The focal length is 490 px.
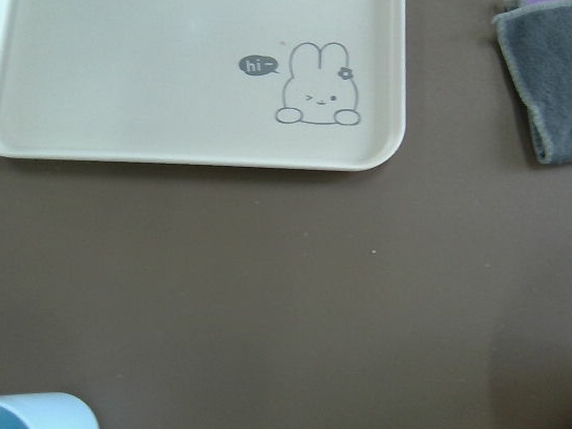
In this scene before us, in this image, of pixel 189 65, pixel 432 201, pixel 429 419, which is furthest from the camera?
pixel 189 65

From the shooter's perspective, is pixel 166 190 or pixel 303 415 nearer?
pixel 303 415

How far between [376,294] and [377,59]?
0.168 m

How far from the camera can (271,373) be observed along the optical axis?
1.032 feet

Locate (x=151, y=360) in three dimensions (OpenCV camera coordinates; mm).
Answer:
(-88, 96, 321)

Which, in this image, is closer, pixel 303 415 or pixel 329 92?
pixel 303 415

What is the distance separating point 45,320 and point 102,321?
0.039 meters

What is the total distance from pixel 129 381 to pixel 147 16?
263mm

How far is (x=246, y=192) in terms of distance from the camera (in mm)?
338

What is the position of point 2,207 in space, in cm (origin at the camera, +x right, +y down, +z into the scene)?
(-20.1, -0.5, 34.6)

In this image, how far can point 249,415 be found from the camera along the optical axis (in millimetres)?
310

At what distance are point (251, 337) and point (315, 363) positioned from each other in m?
0.045

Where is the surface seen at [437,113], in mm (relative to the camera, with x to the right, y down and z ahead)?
(107, -71, 341)

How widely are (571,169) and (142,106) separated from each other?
11.98 inches

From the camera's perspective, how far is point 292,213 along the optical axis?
33.4 cm

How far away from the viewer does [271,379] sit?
314 mm

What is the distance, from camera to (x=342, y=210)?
0.332 m

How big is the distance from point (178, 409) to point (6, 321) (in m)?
0.132

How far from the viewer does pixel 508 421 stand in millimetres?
301

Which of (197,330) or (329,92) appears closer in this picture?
(197,330)

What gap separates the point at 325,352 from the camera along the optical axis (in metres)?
0.315

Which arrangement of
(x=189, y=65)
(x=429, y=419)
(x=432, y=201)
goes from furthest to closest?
(x=189, y=65) > (x=432, y=201) > (x=429, y=419)

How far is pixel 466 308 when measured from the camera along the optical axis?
31.5 cm
